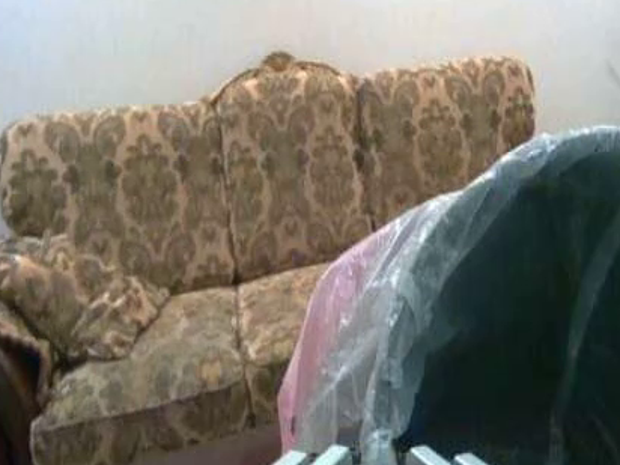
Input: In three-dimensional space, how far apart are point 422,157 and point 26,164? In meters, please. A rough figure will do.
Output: It's about 1.39 meters.
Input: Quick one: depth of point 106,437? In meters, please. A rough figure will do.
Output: Around 1.22 meters.
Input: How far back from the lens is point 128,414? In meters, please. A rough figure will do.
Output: Its depth is about 1.23 meters.
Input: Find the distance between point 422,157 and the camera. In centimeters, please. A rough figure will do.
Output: Depth: 190 centimeters.
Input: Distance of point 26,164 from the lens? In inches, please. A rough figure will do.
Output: 67 inches.
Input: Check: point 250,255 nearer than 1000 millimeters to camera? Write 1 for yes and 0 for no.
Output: 0
